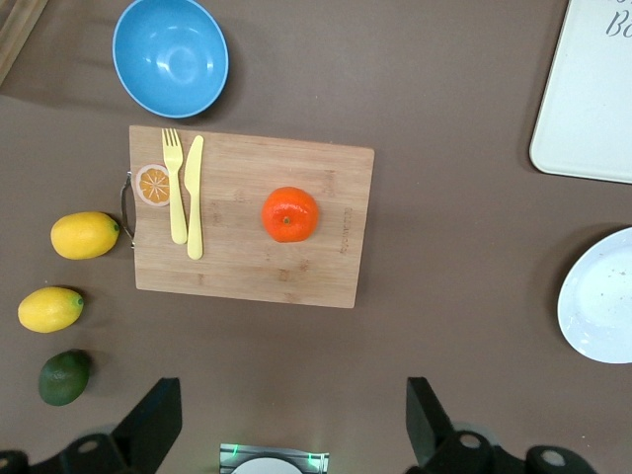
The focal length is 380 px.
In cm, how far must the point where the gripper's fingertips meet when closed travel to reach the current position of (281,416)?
54.6

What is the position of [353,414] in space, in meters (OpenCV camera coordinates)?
(0.058, 0.296, 0.652)

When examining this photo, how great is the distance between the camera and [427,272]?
1.901 feet

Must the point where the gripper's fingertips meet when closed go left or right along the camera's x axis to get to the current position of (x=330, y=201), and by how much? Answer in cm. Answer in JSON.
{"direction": "right", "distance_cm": 2.6}

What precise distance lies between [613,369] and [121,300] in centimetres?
80.5

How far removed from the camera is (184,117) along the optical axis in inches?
18.55

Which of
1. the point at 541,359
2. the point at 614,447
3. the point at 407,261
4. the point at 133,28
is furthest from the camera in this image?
the point at 614,447

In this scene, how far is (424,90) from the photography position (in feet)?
1.667

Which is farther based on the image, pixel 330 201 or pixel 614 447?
pixel 614 447

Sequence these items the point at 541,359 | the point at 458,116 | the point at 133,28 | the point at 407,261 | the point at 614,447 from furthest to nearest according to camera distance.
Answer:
the point at 614,447, the point at 541,359, the point at 407,261, the point at 458,116, the point at 133,28

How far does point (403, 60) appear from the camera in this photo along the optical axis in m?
0.498

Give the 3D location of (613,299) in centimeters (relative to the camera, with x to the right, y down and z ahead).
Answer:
(45.8, 9.1, 58.9)

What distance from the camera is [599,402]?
647 mm

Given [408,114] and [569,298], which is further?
[569,298]

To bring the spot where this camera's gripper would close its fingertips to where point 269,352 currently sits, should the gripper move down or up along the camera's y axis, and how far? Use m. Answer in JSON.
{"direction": "down", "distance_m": 0.117}

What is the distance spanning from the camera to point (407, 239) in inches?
22.26

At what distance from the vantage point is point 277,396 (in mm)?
641

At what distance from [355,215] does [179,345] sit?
351 mm

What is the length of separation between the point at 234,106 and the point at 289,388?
0.450 m

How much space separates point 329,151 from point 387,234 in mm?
148

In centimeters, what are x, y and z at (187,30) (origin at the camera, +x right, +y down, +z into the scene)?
(-16.4, -26.3, 47.2)

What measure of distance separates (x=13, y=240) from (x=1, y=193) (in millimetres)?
71

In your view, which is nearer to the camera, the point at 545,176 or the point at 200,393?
the point at 545,176

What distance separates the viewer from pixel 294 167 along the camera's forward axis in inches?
20.71

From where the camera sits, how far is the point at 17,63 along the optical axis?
49.8cm

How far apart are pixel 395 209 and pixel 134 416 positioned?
1.560ft

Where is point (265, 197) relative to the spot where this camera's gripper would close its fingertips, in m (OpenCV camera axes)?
(-0.066, -0.124, 0.373)
